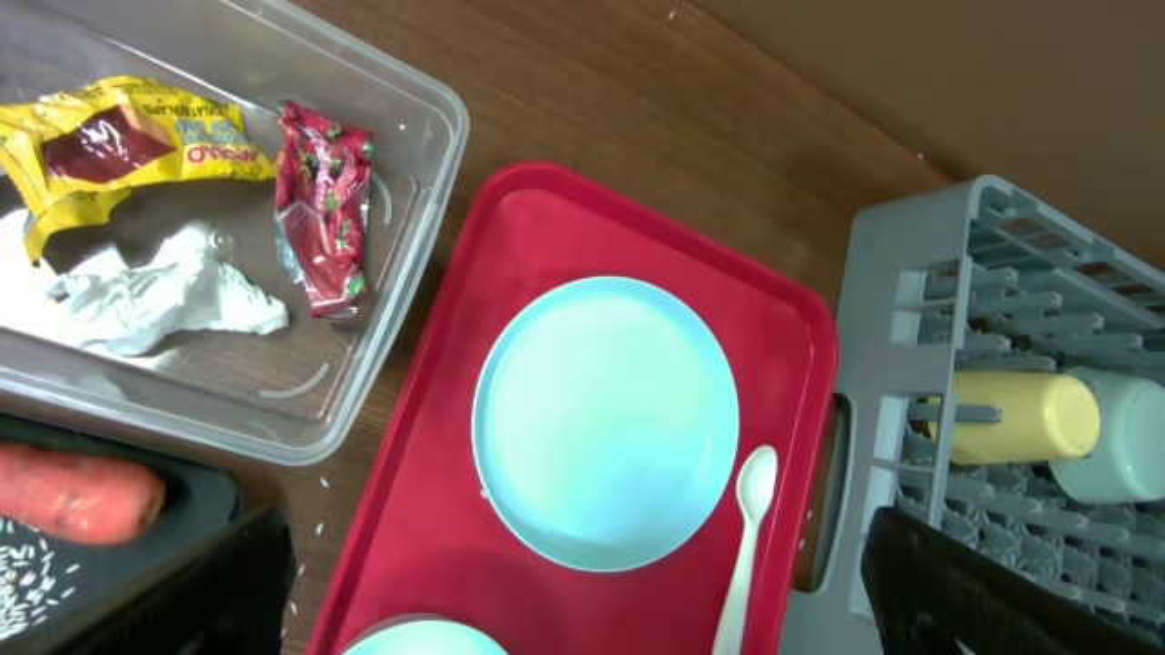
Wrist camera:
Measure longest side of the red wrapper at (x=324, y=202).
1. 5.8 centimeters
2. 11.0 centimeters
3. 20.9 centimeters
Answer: 2
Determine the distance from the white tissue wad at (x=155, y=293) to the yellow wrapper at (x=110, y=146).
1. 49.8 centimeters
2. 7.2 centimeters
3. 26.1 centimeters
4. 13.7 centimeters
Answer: 2
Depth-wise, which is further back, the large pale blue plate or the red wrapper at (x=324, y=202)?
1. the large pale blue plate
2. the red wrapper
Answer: 1
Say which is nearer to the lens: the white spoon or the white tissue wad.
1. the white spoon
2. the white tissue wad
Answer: 2
